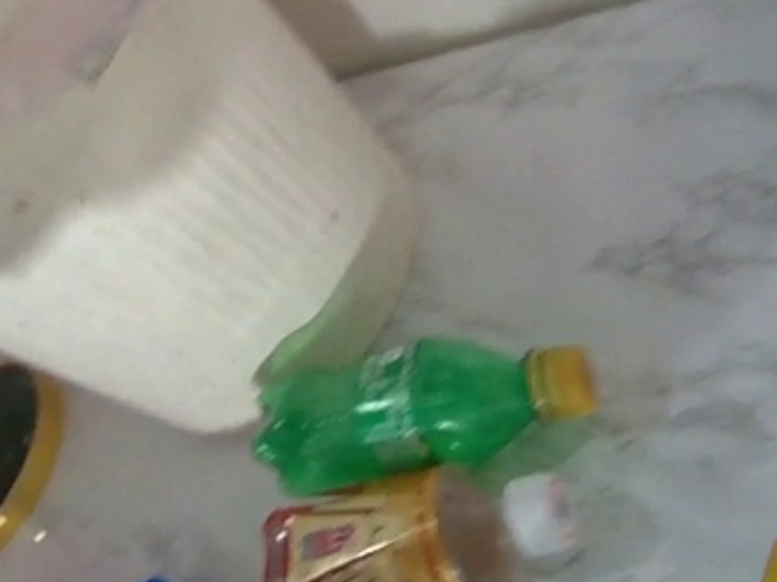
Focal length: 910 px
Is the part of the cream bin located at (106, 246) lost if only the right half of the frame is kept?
yes

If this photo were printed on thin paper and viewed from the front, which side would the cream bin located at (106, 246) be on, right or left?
left

